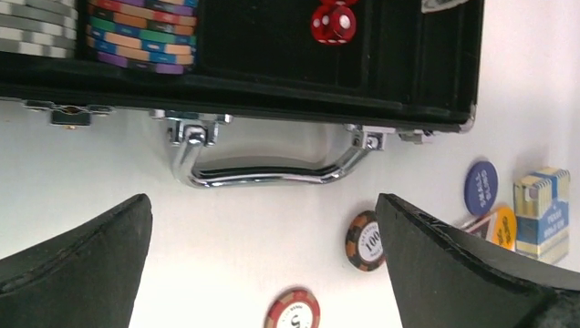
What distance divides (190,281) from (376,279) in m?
0.140

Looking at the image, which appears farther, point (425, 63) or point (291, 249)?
point (425, 63)

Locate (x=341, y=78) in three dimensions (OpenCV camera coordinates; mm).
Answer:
(28, -48, 221)

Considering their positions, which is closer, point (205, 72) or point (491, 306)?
point (491, 306)

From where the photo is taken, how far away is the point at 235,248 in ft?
0.685

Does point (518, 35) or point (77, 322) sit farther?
point (518, 35)

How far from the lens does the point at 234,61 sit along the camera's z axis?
0.612 ft

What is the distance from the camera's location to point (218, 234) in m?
0.202

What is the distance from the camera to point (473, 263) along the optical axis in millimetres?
84

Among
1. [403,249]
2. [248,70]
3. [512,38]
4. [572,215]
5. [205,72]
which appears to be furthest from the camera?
[572,215]

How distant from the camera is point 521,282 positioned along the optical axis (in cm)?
6.9

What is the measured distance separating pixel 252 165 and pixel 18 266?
5.41 inches

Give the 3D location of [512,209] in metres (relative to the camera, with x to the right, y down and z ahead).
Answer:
(0.211, 0.043, 0.386)

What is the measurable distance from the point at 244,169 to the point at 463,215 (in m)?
0.221

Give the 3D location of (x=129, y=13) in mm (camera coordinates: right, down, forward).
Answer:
(-54, -50, 126)

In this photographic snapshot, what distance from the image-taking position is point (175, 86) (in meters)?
0.141

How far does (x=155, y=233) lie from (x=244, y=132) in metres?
0.067

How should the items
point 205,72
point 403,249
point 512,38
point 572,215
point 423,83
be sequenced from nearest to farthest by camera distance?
1. point 403,249
2. point 205,72
3. point 423,83
4. point 512,38
5. point 572,215

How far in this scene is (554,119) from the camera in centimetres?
42.3

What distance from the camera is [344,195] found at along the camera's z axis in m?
0.253

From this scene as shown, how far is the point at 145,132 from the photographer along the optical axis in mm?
173

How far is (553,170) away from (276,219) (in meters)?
0.323

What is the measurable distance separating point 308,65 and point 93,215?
13.1 centimetres
